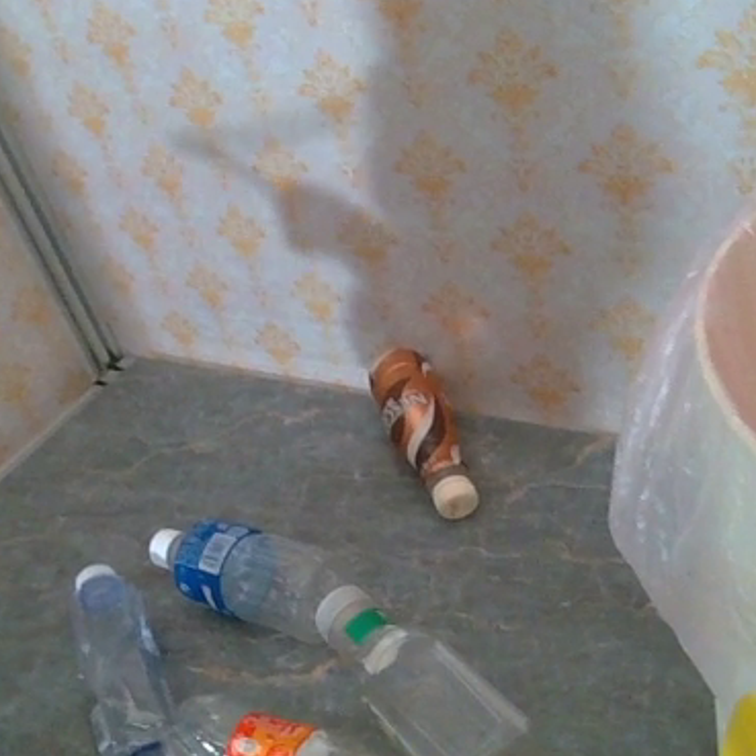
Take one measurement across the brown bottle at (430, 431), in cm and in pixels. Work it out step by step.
Physical size ≈ 5.1 cm
Edge pixels: (396, 446), (454, 421)
Apparent size = √((454 - 396)² + (446 - 421)²) = 63 px
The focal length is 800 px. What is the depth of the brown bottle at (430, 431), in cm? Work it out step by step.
Distance = focal length · physical size / apparent size = 800 · 5.1 / 63 = 64.8 cm
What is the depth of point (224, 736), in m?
0.457
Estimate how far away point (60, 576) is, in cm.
68.7
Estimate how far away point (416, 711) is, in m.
0.446
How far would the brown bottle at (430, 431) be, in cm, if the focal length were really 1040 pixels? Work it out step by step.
Distance = focal length · physical size / apparent size = 1040 · 5.1 / 63 = 84.2 cm
